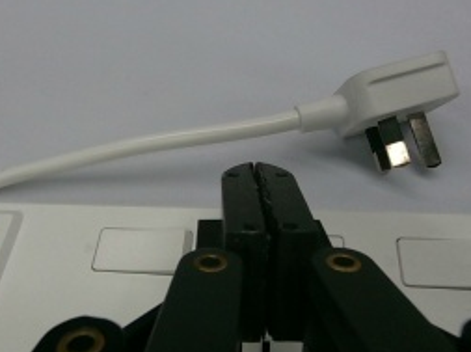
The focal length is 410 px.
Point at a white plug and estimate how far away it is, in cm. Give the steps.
Pixel: (388, 95)
Endpoints: (369, 69), (394, 166)
Apparent size = √((394 - 369)² + (166 - 69)²) = 100 px
True size ≈ 3.5 cm
Depth = focal length × true size / apparent size = 410 × 3.5 / 100 = 14.3 cm
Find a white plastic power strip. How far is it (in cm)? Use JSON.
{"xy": [26, 267], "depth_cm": 12.3}
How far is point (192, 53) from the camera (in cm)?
20.2
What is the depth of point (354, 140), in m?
0.162
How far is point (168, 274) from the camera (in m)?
0.117
